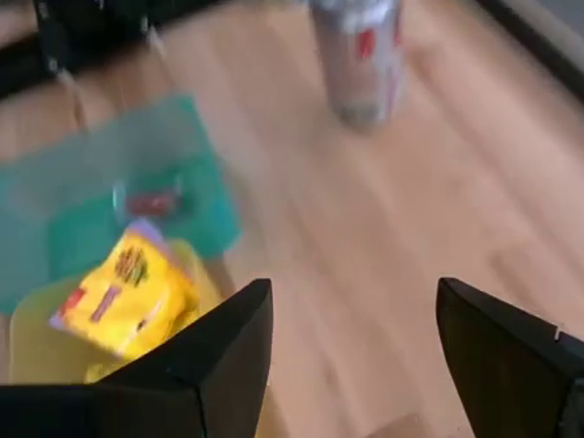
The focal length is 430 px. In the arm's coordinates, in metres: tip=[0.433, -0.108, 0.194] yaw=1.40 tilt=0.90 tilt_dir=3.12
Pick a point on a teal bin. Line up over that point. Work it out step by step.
Teal bin: at (51, 209)
Spot straight below the gripper: (390, 401)
Gap right in the image ≈ -0.292 m
Gap up in the image ≈ 0.164 m
Image right, in the arm's axes = (cos(yaw), sin(yaw)) = (cos(1.40), sin(1.40)) = (0.170, 0.985)
Image up, in the arm's axes = (-sin(yaw), cos(yaw)) = (-0.985, 0.170)
Move = gap right × image right + gap up × image up = -0.292 × (0.170, 0.985) + 0.164 × (-0.985, 0.170) = (-0.211, -0.260) m
Target = tip + move = (0.433, -0.108) + (-0.211, -0.260) = (0.222, -0.368) m
Distance to move = √((-0.211)² + (-0.260)²) = 0.335 m
Lined up already (within 0.02 m)? 0.335 ≥ 0.02, so no
